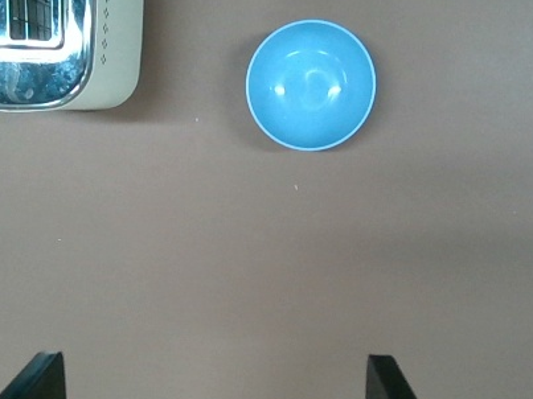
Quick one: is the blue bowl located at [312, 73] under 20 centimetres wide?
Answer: yes
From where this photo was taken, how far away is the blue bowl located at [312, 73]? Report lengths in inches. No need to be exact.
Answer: 22 inches
